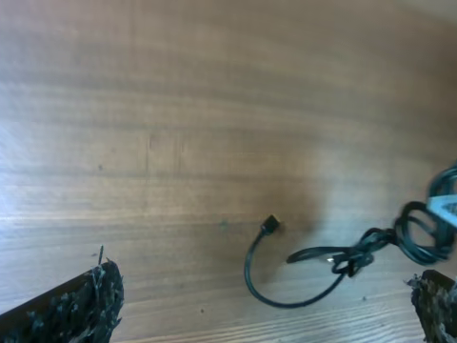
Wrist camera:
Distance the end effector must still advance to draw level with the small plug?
0.261 metres along the approach axis.

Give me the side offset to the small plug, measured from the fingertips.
0.005 metres to the left to line up with the small plug.

